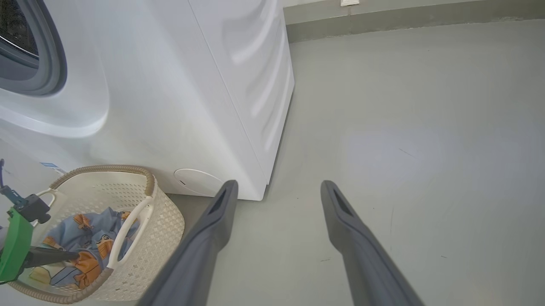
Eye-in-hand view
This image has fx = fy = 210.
In terms of depth, which comes first from the camera: the washing machine at x=170, y=84 or the spot at pixel x=411, y=247? -> The washing machine at x=170, y=84.
How far back from the lens is the spot at pixel x=141, y=216 (millimetres)? -> Approximately 293 millimetres.
What depth would a depth sensor at the camera report for the spot at pixel x=316, y=270 (millimetres)? -> Approximately 308 millimetres.
depth of the spot at pixel x=506, y=127
Answer in millimetres. -> Approximately 363 millimetres.
How distant is the spot at pixel x=149, y=144 from the washing machine at x=170, y=84 (millimetres)? -> Approximately 148 millimetres.
Estimate depth: the spot at pixel x=174, y=79. Answer in millimetres. -> Approximately 196 millimetres.
What's the 3D distance the spot at pixel x=506, y=127 to the spot at pixel x=256, y=140 (millimetres)? -> Approximately 460 millimetres.
Give the depth of the spot at pixel x=256, y=140 relative to the camera. Answer in millimetres. -> Approximately 345 millimetres.
